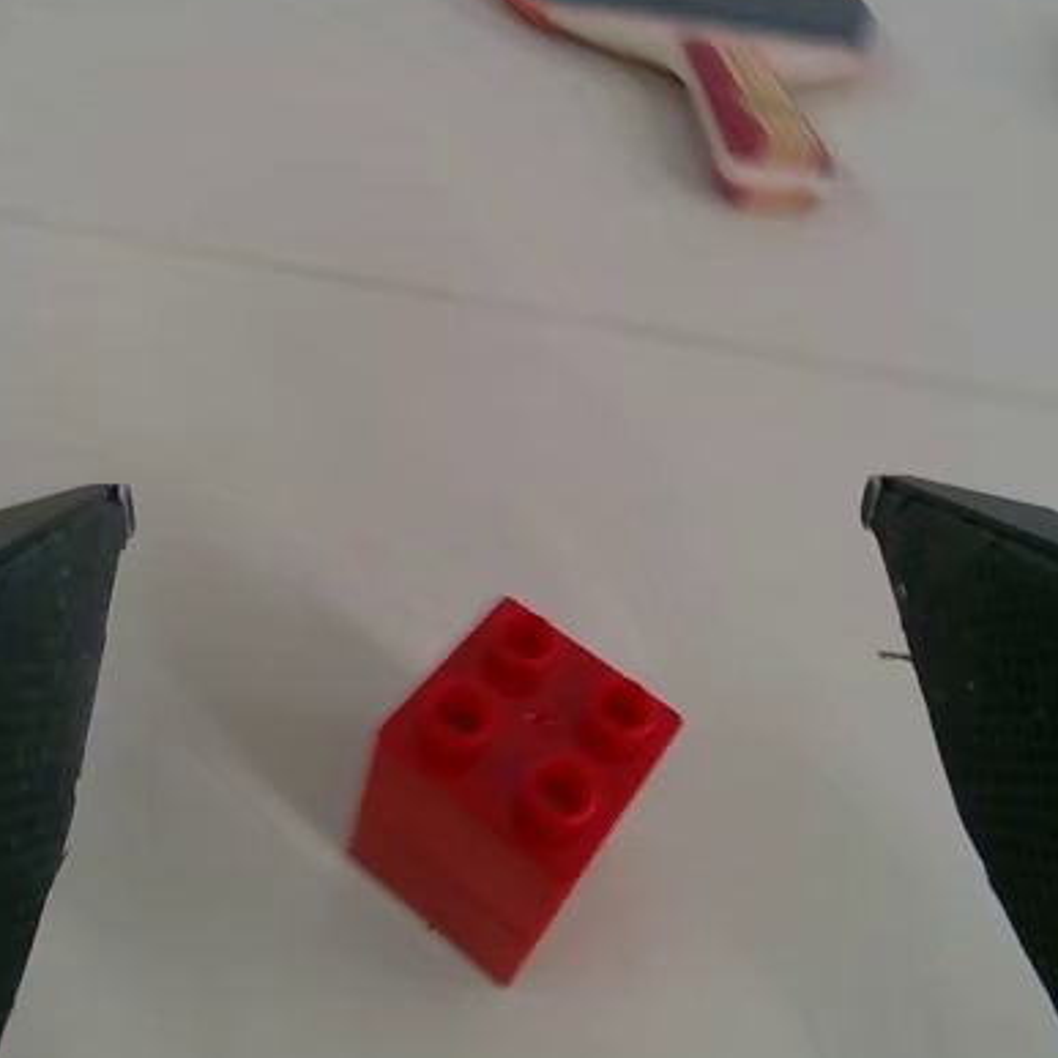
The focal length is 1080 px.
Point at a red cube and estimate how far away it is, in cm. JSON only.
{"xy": [512, 761], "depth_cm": 13.5}
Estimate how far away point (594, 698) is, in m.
0.139
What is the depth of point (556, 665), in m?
0.145
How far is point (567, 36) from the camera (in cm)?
37.8
